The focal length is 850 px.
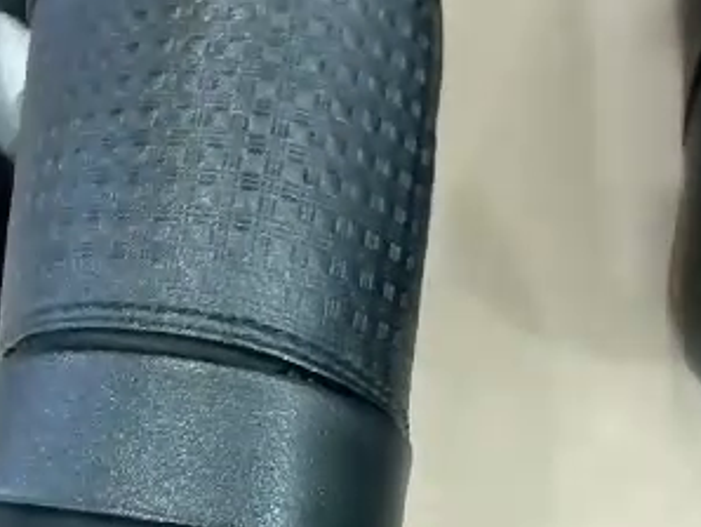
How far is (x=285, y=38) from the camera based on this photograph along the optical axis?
0.108 metres

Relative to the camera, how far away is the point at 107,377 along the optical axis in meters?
0.096

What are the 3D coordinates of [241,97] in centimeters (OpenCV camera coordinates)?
(-1.4, -2.1, 10.5)

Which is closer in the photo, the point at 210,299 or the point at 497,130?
the point at 210,299

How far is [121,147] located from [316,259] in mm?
29

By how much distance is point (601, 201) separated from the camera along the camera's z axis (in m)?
0.294

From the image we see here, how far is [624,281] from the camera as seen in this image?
0.297 meters

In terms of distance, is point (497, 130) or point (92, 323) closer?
point (92, 323)

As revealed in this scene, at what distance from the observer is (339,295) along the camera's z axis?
0.345ft

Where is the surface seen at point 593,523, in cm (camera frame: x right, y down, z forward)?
(9.5, 10.0, 31.3)

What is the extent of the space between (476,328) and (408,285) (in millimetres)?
198

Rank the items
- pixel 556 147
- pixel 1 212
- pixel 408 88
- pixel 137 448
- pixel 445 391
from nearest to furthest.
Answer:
pixel 137 448, pixel 408 88, pixel 1 212, pixel 556 147, pixel 445 391

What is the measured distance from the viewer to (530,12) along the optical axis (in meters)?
0.287

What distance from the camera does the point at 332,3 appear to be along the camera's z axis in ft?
0.363

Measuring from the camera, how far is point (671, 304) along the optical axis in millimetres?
292

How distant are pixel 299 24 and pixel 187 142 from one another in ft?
0.071

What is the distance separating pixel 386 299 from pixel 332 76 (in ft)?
0.098

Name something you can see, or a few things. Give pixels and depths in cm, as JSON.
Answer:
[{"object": "gripped shoe", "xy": [222, 125], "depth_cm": 10.4}]
